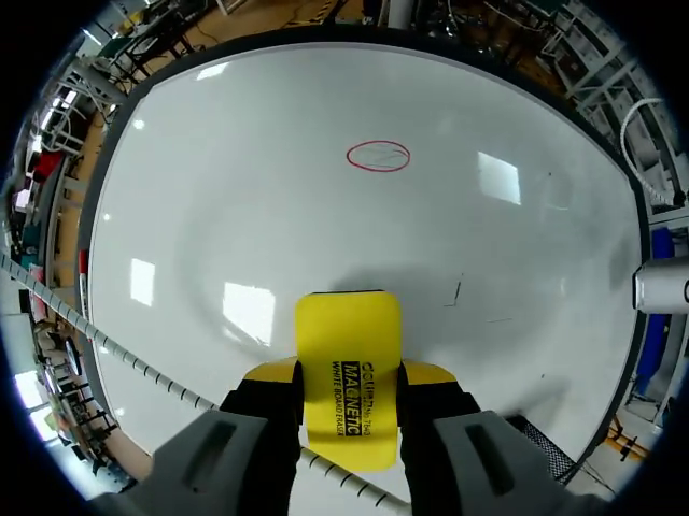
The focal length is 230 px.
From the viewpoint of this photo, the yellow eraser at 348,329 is 9.3 centimetres away.
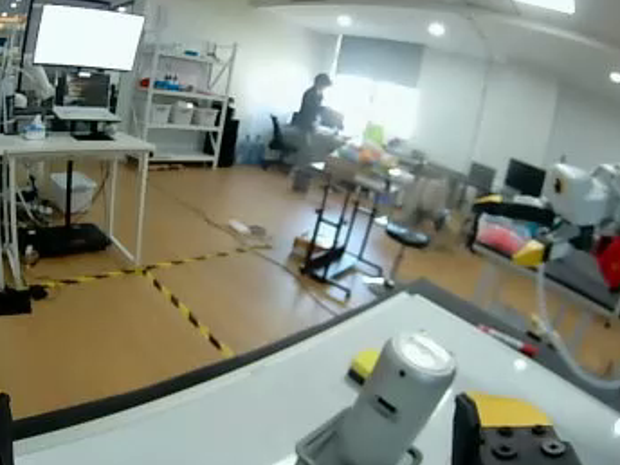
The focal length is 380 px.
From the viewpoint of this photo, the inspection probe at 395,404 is 19.9 centimetres away.
